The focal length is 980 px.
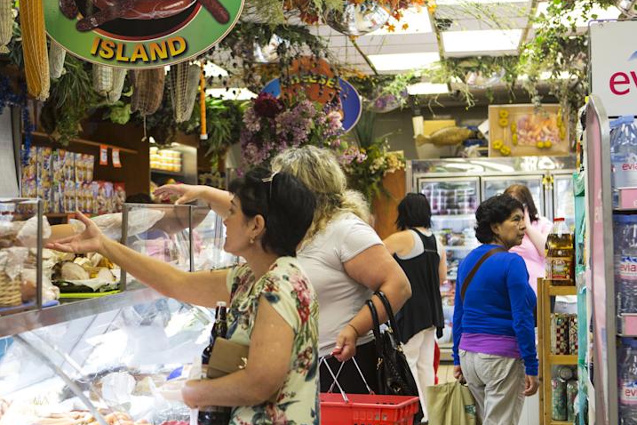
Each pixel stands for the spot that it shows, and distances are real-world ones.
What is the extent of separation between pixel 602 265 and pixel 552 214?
9.29 meters

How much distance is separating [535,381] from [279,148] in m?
3.18

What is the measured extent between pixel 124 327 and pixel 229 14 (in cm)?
129

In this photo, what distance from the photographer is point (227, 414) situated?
2.97 meters

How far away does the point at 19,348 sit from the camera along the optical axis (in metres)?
2.98

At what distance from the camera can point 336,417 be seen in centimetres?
383

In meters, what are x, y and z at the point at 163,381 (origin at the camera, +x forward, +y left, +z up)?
(3.85, 0.62, -0.67)

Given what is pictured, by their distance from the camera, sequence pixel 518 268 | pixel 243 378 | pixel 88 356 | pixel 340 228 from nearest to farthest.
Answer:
pixel 243 378
pixel 88 356
pixel 340 228
pixel 518 268

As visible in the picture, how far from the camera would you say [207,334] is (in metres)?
4.60

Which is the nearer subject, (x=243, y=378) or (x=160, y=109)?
(x=243, y=378)

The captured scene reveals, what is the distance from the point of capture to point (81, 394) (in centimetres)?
311

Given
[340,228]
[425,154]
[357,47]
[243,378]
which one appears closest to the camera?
[243,378]

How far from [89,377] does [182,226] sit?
1135 mm

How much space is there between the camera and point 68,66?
6695mm

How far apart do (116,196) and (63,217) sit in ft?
4.00

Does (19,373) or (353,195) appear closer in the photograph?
(19,373)

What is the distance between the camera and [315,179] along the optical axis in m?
4.26

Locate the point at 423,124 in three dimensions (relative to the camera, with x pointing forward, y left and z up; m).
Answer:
(13.36, -1.40, 1.18)

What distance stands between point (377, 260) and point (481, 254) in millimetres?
1830

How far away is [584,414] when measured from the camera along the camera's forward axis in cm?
414

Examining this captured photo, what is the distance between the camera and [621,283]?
342cm

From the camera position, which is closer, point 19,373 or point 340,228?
point 19,373

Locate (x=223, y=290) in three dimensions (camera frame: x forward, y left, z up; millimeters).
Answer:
(3517, 343, -281)
